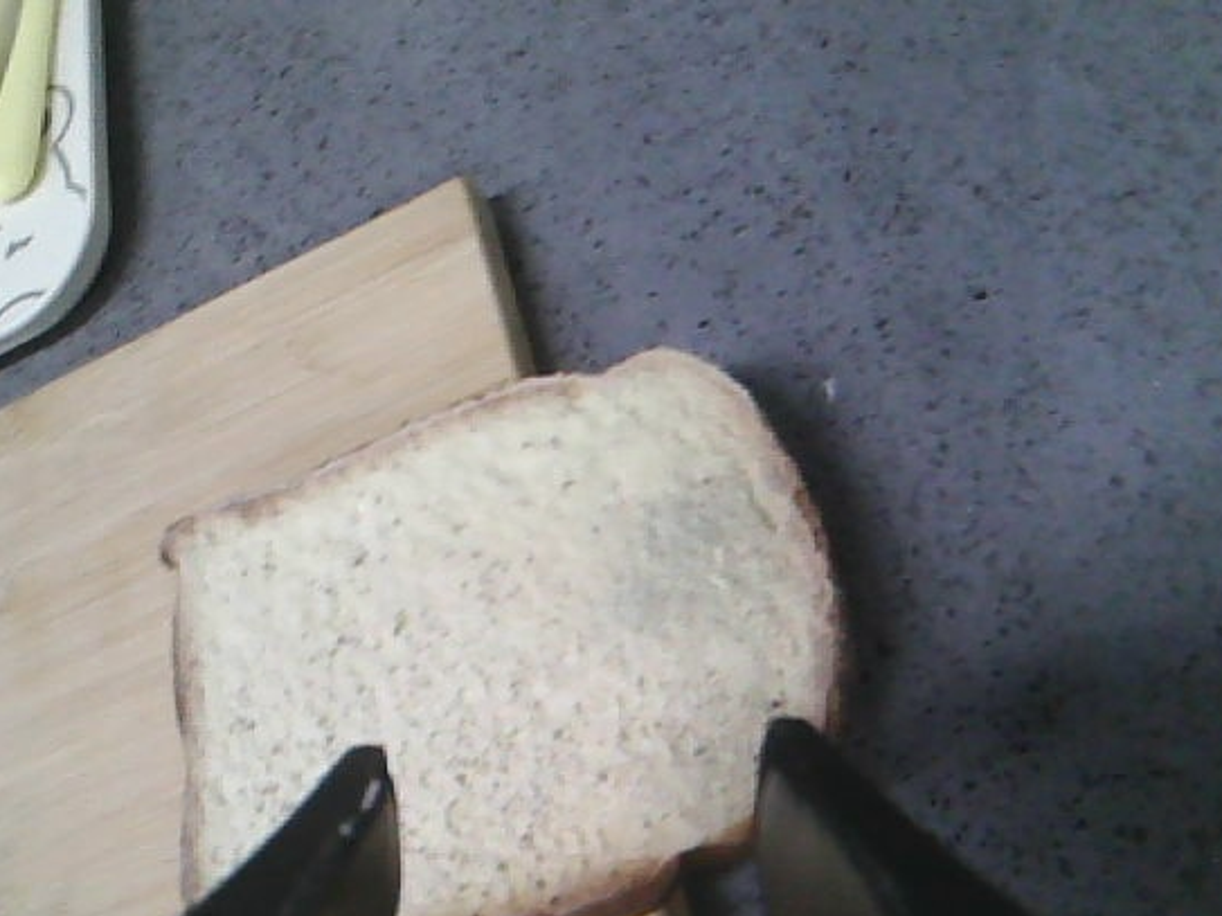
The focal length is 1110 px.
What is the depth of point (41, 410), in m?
0.31
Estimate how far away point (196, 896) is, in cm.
21.9
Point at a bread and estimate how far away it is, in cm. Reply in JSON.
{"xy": [559, 595], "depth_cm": 21.2}
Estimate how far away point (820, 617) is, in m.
0.19
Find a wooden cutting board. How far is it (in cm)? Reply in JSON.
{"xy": [14, 721], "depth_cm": 27.6}
